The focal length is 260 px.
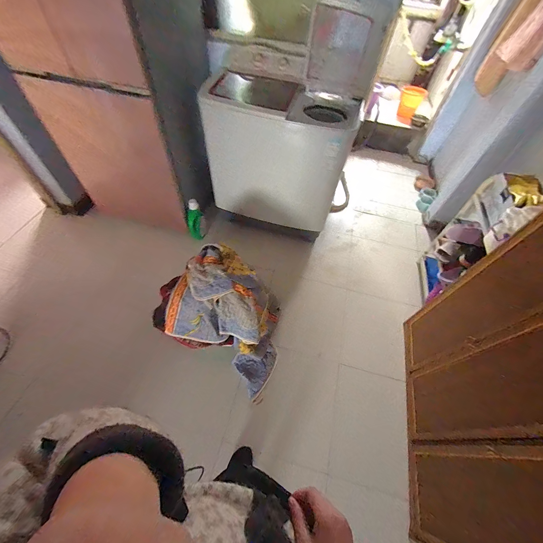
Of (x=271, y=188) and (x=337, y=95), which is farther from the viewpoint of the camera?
(x=271, y=188)

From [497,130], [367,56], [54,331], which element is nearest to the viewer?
[367,56]

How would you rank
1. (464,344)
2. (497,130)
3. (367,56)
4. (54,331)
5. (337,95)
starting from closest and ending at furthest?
(464,344)
(367,56)
(337,95)
(497,130)
(54,331)

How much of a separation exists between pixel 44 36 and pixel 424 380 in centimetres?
234.3

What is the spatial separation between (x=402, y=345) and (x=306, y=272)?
2.618 ft

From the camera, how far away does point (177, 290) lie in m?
1.200

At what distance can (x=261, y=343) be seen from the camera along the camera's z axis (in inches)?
56.54

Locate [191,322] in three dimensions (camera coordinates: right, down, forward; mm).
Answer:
(-372, 235, 1182)

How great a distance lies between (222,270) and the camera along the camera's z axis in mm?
1171

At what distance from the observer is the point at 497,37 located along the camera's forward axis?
5.768ft

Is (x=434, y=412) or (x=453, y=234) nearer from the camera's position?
(x=434, y=412)

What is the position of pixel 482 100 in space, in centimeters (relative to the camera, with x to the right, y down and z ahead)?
(164.5, -133.8, 199.4)

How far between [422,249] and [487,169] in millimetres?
621

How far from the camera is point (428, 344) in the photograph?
1312 mm

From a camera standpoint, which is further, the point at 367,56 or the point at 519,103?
the point at 519,103

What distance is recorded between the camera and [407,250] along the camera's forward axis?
1.920 metres

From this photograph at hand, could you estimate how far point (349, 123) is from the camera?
4.823 feet

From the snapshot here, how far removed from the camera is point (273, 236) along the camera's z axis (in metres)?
2.076

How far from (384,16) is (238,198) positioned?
1264mm

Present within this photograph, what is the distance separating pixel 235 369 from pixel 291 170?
4.486 ft

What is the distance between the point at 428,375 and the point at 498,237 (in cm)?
69.6

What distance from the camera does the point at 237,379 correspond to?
1.374 metres

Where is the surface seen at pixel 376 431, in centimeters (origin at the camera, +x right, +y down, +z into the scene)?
(55.3, 84.3, 134.2)
